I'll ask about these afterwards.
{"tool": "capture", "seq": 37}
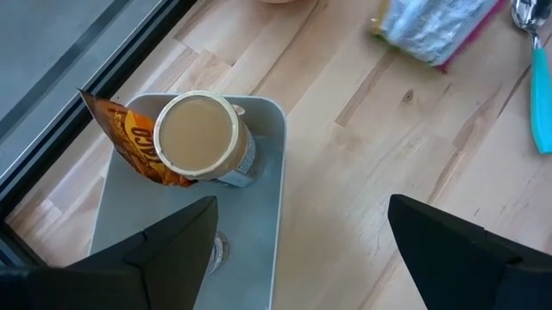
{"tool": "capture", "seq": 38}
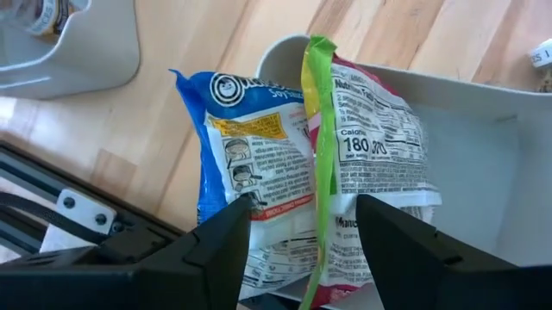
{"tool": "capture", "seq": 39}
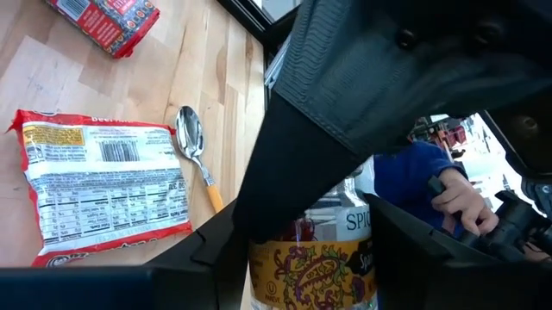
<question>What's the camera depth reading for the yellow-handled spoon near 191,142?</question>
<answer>Looks like 329 mm.</answer>
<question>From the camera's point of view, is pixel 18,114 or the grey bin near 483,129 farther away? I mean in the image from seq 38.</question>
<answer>pixel 18,114</answer>
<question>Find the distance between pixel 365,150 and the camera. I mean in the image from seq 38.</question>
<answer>Pixel 365,150 sits about 118 mm away.</answer>
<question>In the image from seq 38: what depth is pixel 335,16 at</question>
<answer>The depth is 220 mm.</answer>
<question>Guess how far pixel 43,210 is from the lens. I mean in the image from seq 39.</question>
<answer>178 mm.</answer>
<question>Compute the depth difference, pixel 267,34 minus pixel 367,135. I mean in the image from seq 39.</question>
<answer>513 mm farther.</answer>
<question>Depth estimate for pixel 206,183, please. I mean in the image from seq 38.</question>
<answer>Somewhere near 110 mm.</answer>
